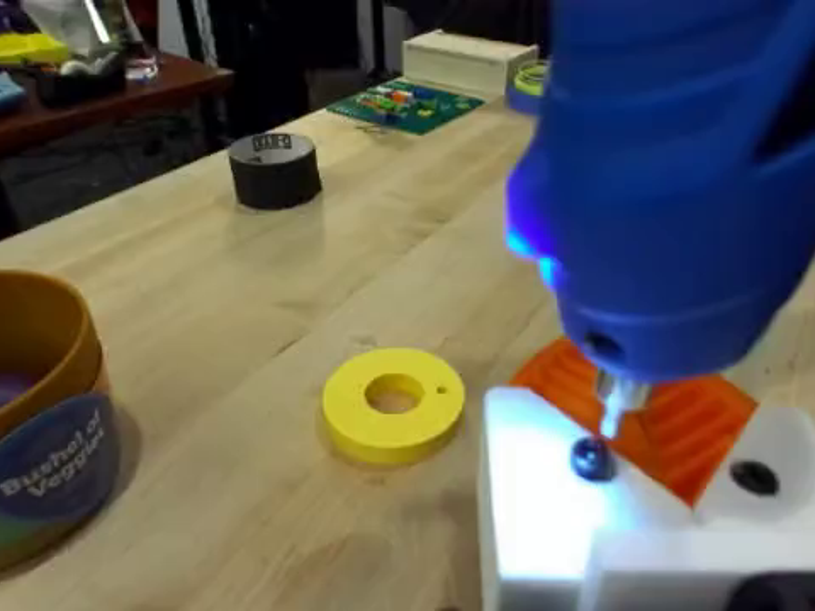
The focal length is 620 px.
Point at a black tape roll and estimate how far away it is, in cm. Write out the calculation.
Position in the image: (272, 170)
Endpoints: (232, 179), (316, 162)
Span in the image = sqrt((316 - 232)**2 + (179 - 162)**2) = 86 px
True span ~ 8.2 cm
Depth = focal length * true span / span in the image = 620 * 8.2 / 86 = 59.1 cm
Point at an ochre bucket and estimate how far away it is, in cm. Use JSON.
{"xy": [4, 426], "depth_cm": 25.5}
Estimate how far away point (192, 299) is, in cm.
49.0
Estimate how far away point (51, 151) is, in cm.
298.2
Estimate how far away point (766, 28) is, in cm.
7.9
